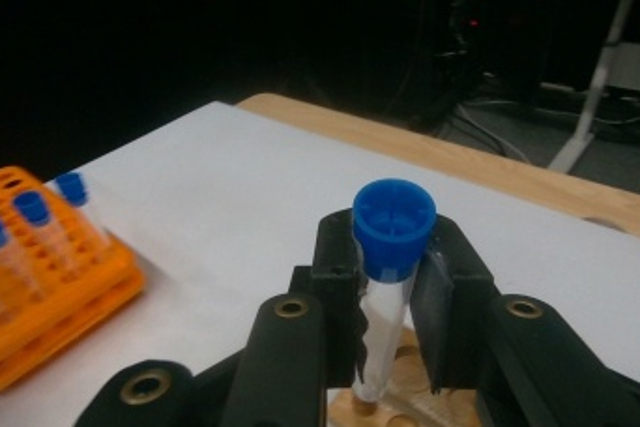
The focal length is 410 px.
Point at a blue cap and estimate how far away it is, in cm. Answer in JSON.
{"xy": [395, 216], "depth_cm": 8.4}
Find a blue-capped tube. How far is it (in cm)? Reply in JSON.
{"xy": [29, 201], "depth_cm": 24.9}
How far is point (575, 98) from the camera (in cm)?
192.6
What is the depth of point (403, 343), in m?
0.191
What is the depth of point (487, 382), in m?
0.073
